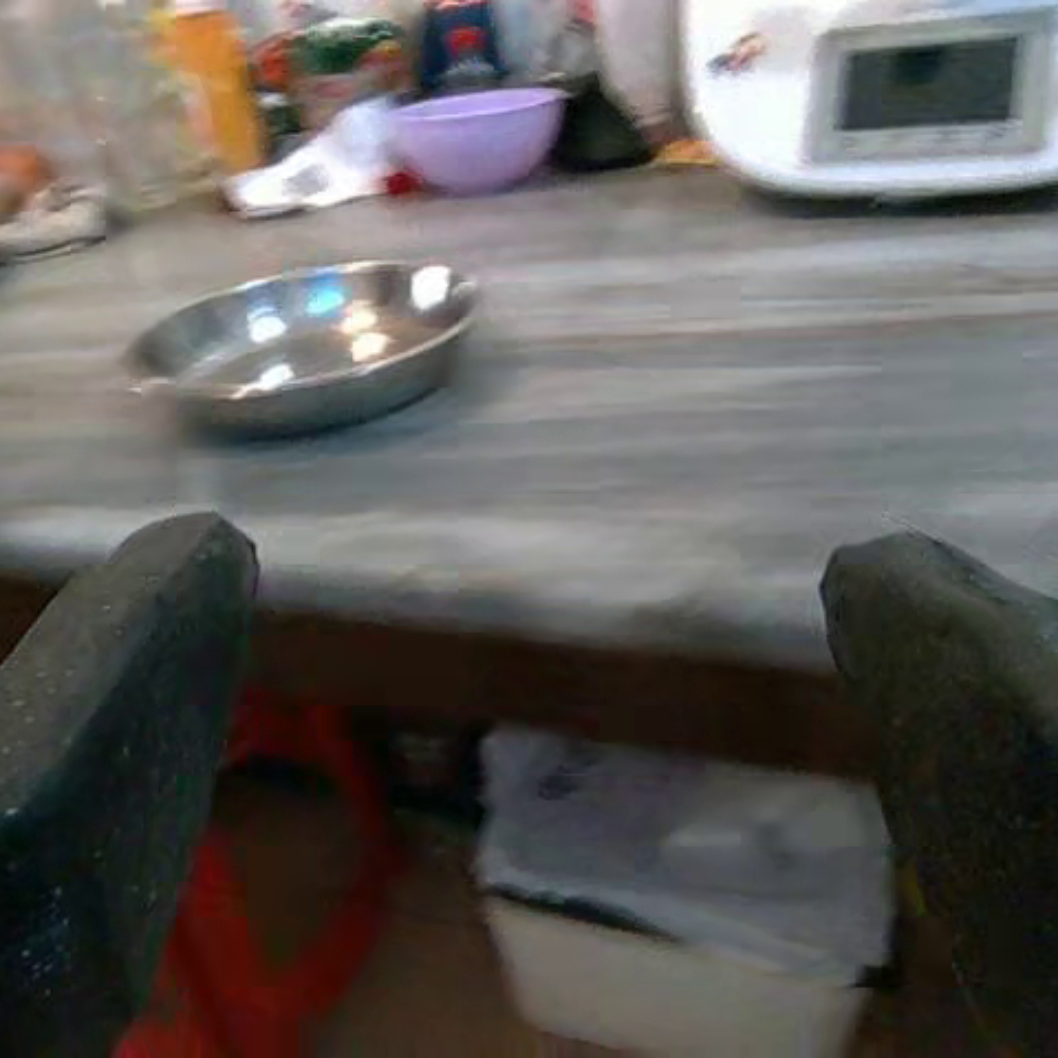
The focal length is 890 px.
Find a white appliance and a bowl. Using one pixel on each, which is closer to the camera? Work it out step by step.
White appliance: at (823, 98), depth ≈ 51.8 cm
Bowl: at (514, 142), depth ≈ 68.6 cm
Compare the depths: 51.8 < 68.6
Closer: white appliance
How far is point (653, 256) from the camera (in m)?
0.498
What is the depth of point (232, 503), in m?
0.300
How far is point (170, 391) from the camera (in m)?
0.335
